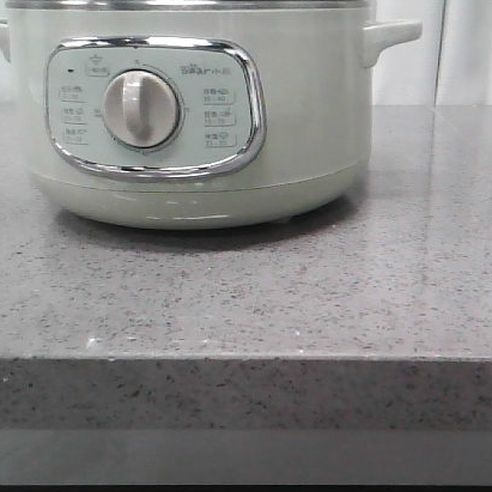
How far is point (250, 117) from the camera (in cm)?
31.7
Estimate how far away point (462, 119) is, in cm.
83.7
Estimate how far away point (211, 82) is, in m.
0.307
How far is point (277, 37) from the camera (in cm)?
31.8
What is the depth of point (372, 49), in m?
0.376
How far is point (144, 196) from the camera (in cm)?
33.1
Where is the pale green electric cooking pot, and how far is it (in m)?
(135, 119), 0.296 m
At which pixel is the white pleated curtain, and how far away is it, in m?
(479, 43), 0.811 m
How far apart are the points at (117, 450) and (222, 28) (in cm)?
22.2
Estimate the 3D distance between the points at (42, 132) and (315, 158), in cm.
16.3
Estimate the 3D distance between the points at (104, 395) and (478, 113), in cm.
72.8
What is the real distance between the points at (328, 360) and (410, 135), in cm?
65.1
